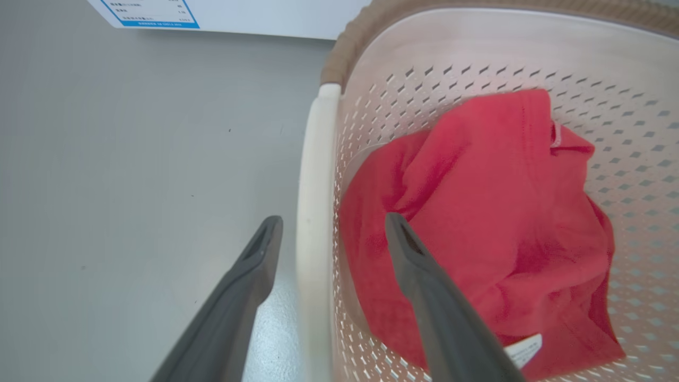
How long would a straight line from the point at (167, 192) to the point at (401, 152) be (cm)? -> 18.6 centimeters
How far off is the point at (262, 57) from whoever took this picture (cm)? -> 21.8 centimeters
What's the camera depth reading for the point at (460, 251) (cm)? -> 15.3 centimeters
The point at (575, 293) is how far from the camera (cm)? -> 17.4 centimeters
